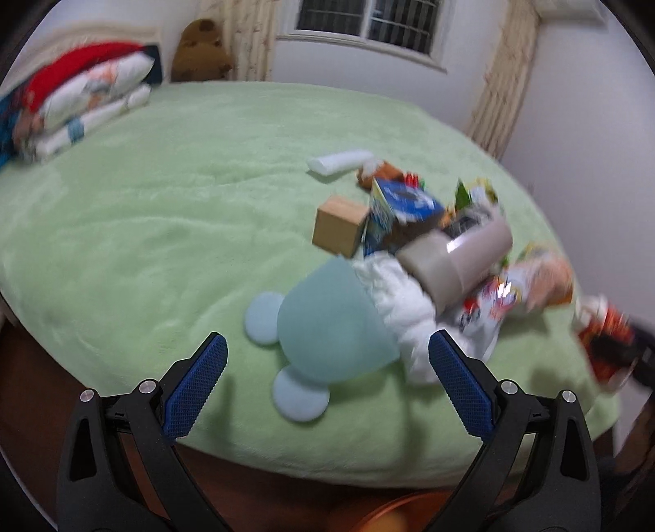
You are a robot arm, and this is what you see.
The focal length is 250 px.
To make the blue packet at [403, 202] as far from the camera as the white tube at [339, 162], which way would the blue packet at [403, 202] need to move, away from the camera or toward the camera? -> away from the camera
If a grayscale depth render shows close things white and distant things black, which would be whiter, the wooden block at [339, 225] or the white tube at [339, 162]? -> the wooden block
